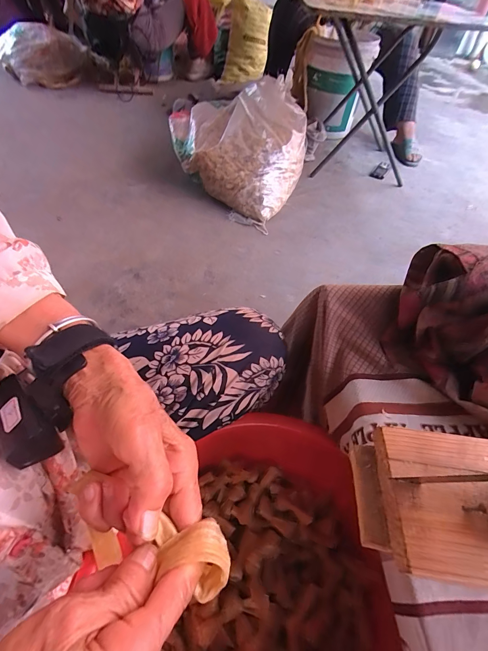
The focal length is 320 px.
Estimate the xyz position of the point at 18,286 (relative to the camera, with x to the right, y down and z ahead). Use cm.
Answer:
(-17.0, -2.9, 23.9)

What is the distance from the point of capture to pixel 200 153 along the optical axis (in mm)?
1068

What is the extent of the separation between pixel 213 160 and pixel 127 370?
102.8cm

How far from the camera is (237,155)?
1066mm

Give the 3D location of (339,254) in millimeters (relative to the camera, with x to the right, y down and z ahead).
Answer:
(301, -223, 994)

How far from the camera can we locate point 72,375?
8.72 inches

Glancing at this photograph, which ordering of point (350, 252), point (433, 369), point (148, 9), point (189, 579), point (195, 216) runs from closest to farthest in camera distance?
point (189, 579), point (433, 369), point (350, 252), point (195, 216), point (148, 9)

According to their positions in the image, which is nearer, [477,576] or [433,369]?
[477,576]

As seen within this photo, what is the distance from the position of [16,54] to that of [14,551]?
2631 millimetres

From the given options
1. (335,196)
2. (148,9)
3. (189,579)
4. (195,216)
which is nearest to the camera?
(189,579)

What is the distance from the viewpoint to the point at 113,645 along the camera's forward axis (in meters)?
0.141

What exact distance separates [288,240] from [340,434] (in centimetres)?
82.6

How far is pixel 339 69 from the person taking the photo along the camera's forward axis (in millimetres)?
1298

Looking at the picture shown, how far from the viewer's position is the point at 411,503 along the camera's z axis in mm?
203

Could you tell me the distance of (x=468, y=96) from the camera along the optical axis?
6.899ft

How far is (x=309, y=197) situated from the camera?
1217 mm

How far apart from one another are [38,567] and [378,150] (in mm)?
1794

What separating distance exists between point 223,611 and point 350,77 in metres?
1.697

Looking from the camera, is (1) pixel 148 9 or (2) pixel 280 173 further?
(1) pixel 148 9

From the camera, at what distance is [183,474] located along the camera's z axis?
0.671ft

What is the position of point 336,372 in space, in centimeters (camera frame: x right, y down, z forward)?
(9.4, 4.9, 32.4)

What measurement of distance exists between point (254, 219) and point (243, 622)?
0.997 m

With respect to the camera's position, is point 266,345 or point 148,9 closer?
point 266,345
